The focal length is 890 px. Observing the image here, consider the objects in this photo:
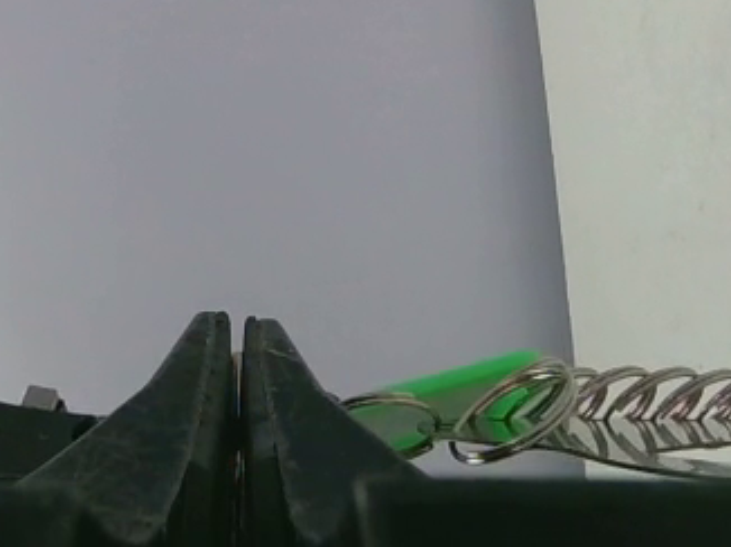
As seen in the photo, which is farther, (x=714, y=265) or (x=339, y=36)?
(x=339, y=36)

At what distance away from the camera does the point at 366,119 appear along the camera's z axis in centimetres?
81.8

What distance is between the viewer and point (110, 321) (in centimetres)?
75.3

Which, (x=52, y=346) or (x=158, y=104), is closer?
(x=52, y=346)

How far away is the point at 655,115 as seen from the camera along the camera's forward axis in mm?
606

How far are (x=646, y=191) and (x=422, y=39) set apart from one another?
303mm

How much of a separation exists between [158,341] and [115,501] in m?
0.703

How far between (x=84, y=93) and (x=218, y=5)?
152 millimetres

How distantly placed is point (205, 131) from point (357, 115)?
0.465 feet

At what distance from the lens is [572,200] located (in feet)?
2.481

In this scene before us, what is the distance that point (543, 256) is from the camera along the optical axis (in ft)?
2.704

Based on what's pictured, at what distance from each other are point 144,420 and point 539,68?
0.806 meters

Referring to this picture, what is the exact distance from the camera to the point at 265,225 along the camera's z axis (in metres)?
0.788

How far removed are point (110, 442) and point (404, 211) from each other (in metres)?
0.729

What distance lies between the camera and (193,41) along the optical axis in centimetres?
80.3

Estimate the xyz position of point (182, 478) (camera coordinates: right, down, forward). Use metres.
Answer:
(-0.017, 0.019, 0.080)

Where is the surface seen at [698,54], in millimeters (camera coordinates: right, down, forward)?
(198, -132, 549)

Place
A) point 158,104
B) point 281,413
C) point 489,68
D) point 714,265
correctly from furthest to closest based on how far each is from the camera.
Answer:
1. point 489,68
2. point 158,104
3. point 714,265
4. point 281,413

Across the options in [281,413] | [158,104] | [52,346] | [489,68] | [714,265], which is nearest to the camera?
[281,413]

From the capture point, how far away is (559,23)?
0.764 metres

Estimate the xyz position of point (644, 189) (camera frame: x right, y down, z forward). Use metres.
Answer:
(0.189, -0.059, 0.629)

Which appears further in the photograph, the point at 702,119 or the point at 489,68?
the point at 489,68

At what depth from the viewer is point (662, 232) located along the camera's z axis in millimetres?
607
